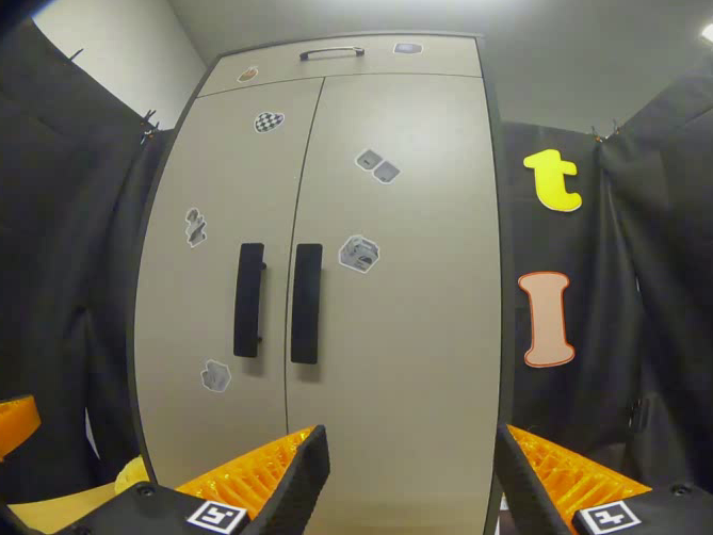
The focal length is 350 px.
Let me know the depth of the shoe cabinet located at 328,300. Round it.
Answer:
39 cm
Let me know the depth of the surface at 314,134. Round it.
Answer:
45 cm
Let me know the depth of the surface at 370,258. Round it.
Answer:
39 cm
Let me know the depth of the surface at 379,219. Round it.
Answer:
40 cm
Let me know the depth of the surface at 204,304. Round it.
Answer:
42 cm
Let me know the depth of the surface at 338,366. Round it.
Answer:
37 cm
